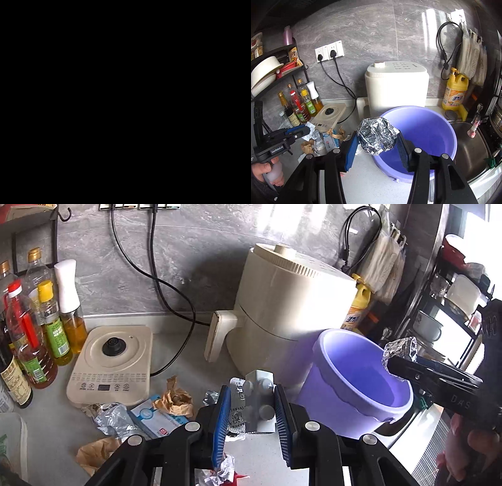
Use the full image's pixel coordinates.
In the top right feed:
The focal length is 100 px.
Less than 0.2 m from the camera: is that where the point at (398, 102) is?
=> no
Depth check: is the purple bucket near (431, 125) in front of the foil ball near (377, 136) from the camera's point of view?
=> no
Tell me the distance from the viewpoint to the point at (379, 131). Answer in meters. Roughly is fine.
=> Looks like 0.11 m.
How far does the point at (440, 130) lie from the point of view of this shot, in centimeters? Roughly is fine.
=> Looks like 21 cm.
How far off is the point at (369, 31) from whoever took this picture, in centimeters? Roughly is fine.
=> Depth: 34 cm.
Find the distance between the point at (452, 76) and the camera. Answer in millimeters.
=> I'd estimate 343 mm.
